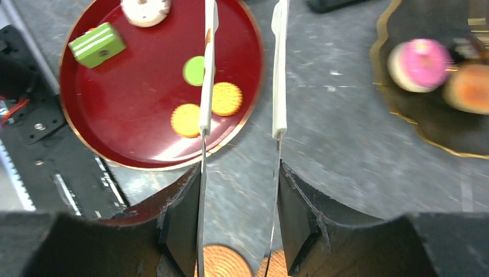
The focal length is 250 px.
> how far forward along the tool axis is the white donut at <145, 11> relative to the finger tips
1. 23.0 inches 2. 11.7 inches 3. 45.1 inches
2.
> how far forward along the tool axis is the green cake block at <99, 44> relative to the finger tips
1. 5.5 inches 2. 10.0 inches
2.
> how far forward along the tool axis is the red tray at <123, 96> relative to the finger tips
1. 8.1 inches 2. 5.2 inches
1.
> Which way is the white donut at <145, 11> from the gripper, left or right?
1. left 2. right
1.
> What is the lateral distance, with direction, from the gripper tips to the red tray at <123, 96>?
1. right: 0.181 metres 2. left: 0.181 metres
2.
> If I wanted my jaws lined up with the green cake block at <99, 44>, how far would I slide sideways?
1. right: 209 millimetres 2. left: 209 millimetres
2.
